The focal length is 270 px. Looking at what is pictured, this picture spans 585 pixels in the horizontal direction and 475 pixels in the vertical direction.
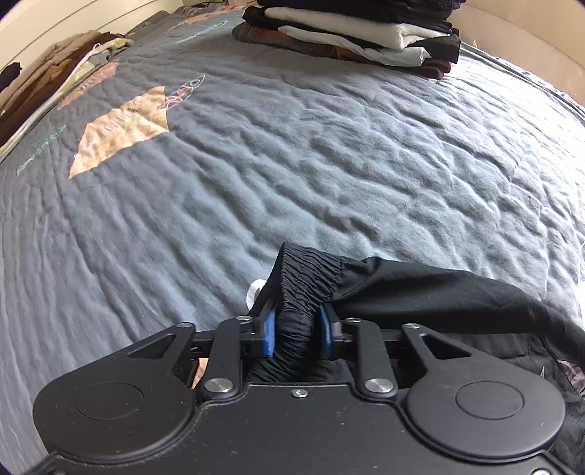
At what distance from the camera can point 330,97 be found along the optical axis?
299 mm

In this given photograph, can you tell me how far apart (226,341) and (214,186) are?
0.629 feet

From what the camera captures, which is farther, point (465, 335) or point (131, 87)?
point (131, 87)

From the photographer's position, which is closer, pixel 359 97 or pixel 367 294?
pixel 367 294

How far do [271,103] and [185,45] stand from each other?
46.1 cm

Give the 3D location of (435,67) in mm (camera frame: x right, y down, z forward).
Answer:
(207, -266, 318)

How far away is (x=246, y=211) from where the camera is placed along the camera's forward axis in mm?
229

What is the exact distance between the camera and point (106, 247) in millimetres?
221

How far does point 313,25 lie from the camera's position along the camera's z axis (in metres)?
0.368

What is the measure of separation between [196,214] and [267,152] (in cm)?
9.2

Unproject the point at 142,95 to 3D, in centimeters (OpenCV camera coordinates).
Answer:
(-28.6, -26.4, 38.4)

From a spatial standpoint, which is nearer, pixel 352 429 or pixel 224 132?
pixel 352 429

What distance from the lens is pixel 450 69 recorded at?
322 millimetres

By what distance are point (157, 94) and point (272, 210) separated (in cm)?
34.4

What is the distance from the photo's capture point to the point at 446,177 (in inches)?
8.93

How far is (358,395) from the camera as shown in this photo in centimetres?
6.0

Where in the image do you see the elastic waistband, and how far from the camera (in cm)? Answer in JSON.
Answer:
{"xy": [307, 277], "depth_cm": 14.2}

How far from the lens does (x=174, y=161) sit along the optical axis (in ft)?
0.892
